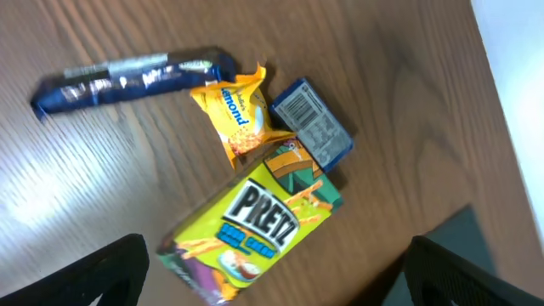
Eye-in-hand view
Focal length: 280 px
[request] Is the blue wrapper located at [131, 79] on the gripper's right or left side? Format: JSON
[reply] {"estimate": "left"}
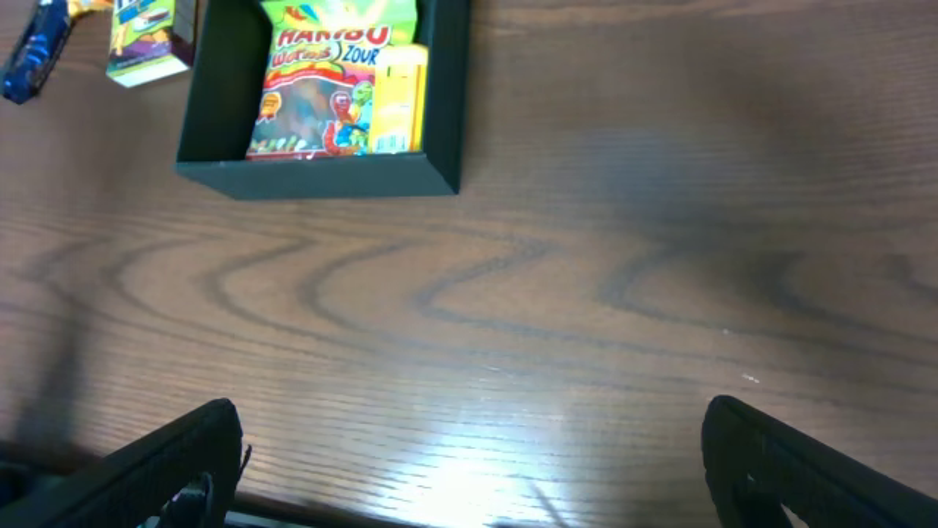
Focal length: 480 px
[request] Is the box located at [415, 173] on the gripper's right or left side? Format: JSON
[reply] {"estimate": "left"}
